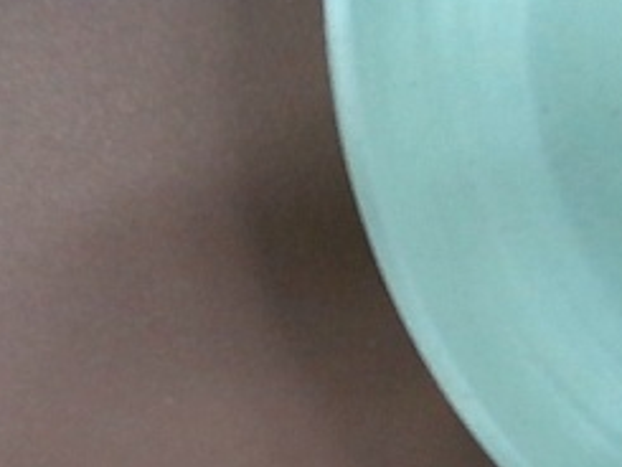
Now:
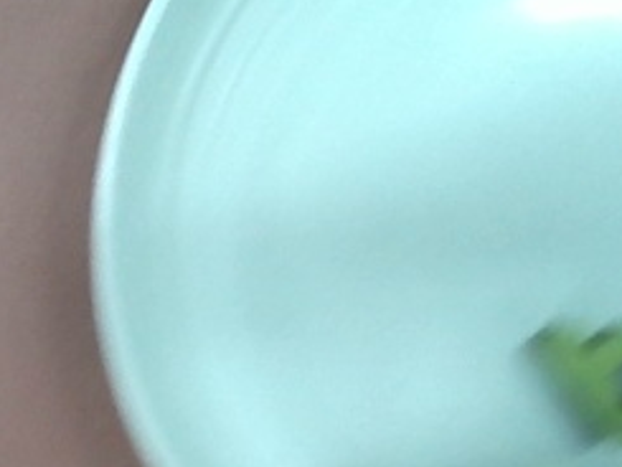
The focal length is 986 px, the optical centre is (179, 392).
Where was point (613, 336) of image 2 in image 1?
out of view
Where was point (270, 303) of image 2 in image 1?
[582, 150]
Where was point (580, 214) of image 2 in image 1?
out of view
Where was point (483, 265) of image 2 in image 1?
out of view
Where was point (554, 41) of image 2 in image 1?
out of view
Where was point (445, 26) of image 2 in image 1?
out of view
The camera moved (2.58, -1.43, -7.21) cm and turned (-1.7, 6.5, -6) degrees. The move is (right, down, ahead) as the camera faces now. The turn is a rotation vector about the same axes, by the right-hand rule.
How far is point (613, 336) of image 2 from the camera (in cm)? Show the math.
Match in image 1: out of view, so can't triangulate
Estimated depth ≈ 22.2 cm
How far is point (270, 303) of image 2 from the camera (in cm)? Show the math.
Match in image 1: (582, 150)
Lens distortion: small
With the camera's turn undone = (582, 150) rotated by (1.7, -6.5, 6) degrees = (483, 166)
Shift in x = 483 − 270 = 213 px
Pixels from centre = 483 − 179 = 304 px
Depth = (focal length × move right − pixels from centre × move ahead) / shift = (986 × 2.58 − 304 × (-7.21)) / 213 = (2543.88 − (-2191.84)) / 213 = 4735.72 / 213 = 22.2 cm
